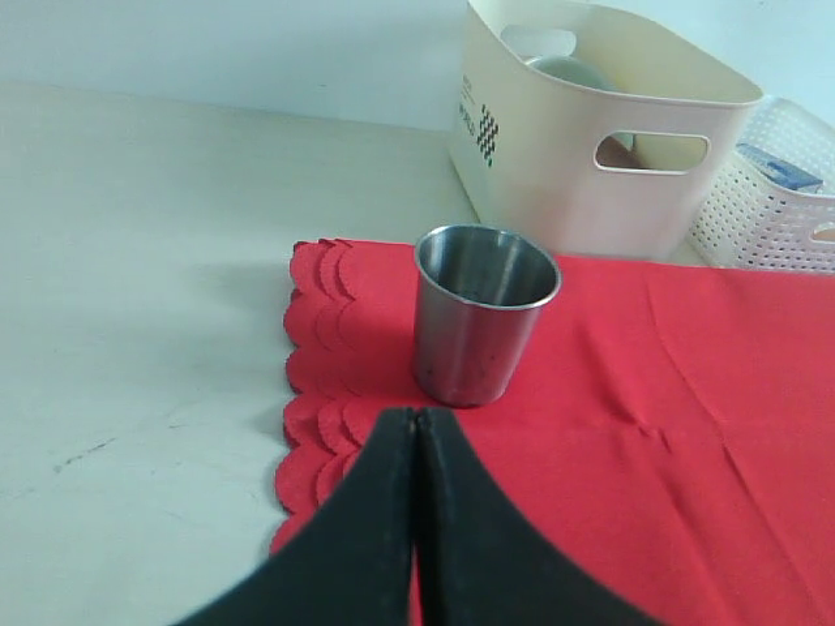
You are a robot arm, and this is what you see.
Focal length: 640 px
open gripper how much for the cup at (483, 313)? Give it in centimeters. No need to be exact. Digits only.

6

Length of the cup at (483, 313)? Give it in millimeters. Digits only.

96

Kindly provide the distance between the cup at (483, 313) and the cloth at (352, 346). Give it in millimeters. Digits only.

108

